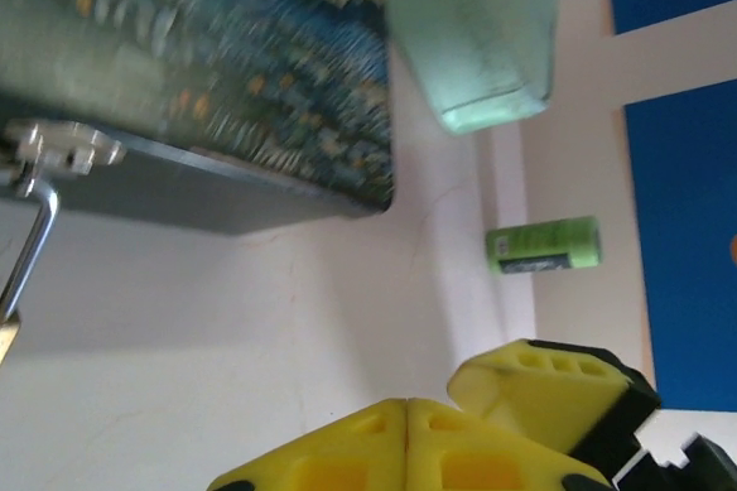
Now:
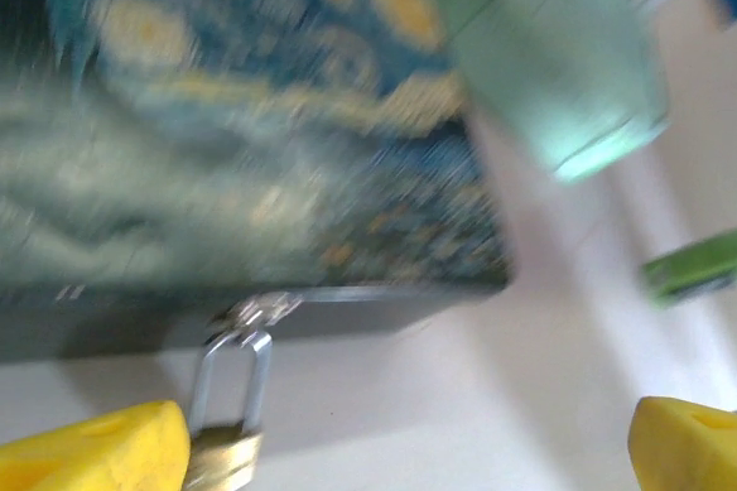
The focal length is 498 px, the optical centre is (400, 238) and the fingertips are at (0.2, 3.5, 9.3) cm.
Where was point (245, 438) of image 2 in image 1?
[1, 329]
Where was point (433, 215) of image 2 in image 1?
[325, 101]
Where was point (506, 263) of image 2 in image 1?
[392, 182]
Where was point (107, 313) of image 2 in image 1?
out of view
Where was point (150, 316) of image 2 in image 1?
out of view
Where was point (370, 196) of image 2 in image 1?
[257, 46]
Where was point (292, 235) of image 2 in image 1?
[133, 53]
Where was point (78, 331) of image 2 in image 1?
out of view
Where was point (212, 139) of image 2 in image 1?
out of view
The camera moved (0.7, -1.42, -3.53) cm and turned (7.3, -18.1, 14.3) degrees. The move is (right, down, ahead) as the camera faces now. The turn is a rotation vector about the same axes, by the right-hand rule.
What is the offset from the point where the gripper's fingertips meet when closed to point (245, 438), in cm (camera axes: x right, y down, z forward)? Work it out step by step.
Same point in image 1: (1, 329)
Lens distortion: too large to triangulate
Depth by eye ≈ 18.9 cm
Right of the camera = (x - centre x) * depth / focal length = (245 - 400) * 18.9 / 498 = -5.9 cm
Down from the camera = (y - centre y) * depth / focal length = (438 - 238) * 18.9 / 498 = 7.6 cm
Offset = (right, down, depth) - fingertips = (-5.9, 7.6, 18.9) - (0.2, 3.5, 9.3) = (-6.1, 4.1, 9.6) cm
Between the fingers? no
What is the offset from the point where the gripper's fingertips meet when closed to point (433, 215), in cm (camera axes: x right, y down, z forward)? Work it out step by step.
Same point in image 1: (325, 101)
Lens distortion: small
Corrected for the turn = (325, 101) rotated by (-7.3, 18.1, -14.3) degrees = (459, 170)
Disparity in y = 170 - 215 = -45 px
Pixels from centre = 170 - 238 = -68 px
Depth = (focal length * move down - pixels from centre * move ahead) / disparity = (498 * (-1.42) - (-68) * (-3.53)) / (-45) = (-707.16 - 240.04) / (-45) = -947.2 / (-45) = 21.0 cm
Right of the camera = (x - centre x) * depth / focal length = (433 - 400) * 21.0 / 498 = 1.4 cm
Down from the camera = (y - centre y) * depth / focal length = (215 - 238) * 21.0 / 498 = -1.0 cm
Offset = (right, down, depth) - fingertips = (1.4, -1.0, 21.0) - (0.2, 3.5, 9.3) = (1.2, -4.5, 11.7) cm
Between the fingers? no
